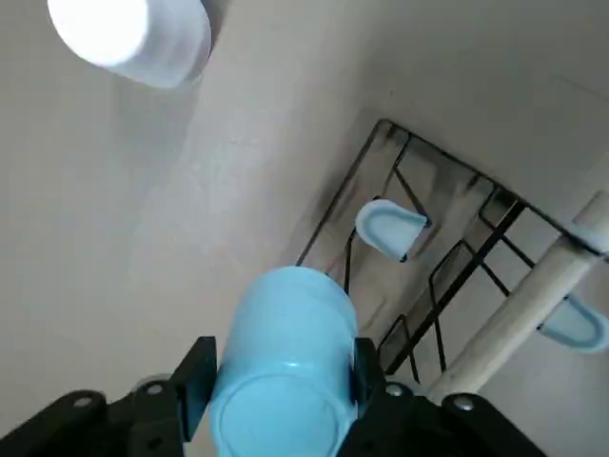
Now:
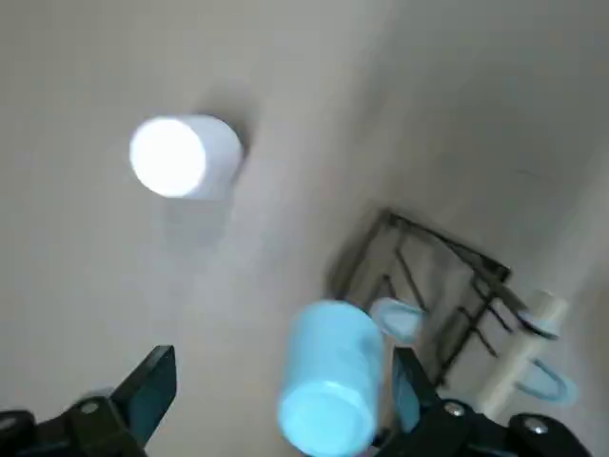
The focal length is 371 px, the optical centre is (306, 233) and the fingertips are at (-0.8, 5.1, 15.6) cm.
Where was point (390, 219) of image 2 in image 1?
[388, 130]
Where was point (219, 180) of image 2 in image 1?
[174, 59]
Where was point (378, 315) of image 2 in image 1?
[366, 217]
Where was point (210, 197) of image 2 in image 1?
[167, 87]
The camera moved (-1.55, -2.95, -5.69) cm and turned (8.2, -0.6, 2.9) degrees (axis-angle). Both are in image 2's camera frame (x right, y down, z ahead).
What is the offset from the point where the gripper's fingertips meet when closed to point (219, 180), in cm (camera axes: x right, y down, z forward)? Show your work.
Match in image 1: (174, 59)
Lens distortion: small
Without the rotation = (174, 59) rotated by (-8.2, 0.6, -2.9) degrees = (178, 127)
Parallax in y = 127 - 180 = -53 px
Pixels from centre = 127 - 233 = -106 px
Depth = (focal length * move down - pixels from centre * move ahead) / parallax = (371 * (-2.95) - (-106) * (-5.69)) / (-53) = (-1094.45 - 603.14) / (-53) = -1697.59 / (-53) = 32.0 cm
Right of the camera = (x - centre x) * depth / focal length = (219 - 306) * 32.0 / 371 = -7.5 cm
Down from the camera = (y - centre y) * depth / focal length = (180 - 233) * 32.0 / 371 = -4.6 cm
From the fingertips = (right, down, depth) - fingertips = (-7.5, -4.6, 32.0) - (-0.8, 5.1, 15.6) = (-6.7, -9.7, 16.4) cm
Would the fingertips close on that exact spot? no
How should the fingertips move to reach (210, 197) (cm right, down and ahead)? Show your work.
Match in image 1: (167, 87)
Lens distortion: small
Without the rotation = (167, 87) rotated by (-8.2, 0.6, -2.9) degrees = (172, 152)
Parallax in y = 152 - 197 = -45 px
Pixels from centre = 152 - 233 = -81 px
Depth = (focal length * move down - pixels from centre * move ahead) / parallax = (371 * (-2.95) - (-81) * (-5.69)) / (-45) = (-1094.45 - 460.89) / (-45) = -1555.34 / (-45) = 34.6 cm
Right of the camera = (x - centre x) * depth / focal length = (210 - 306) * 34.6 / 371 = -9.0 cm
Down from the camera = (y - centre y) * depth / focal length = (197 - 233) * 34.6 / 371 = -3.4 cm
From the fingertips = (right, down, depth) - fingertips = (-9.0, -3.4, 34.6) - (-0.8, 5.1, 15.6) = (-8.2, -8.5, 19.0) cm
Would the fingertips close on that exact spot? no
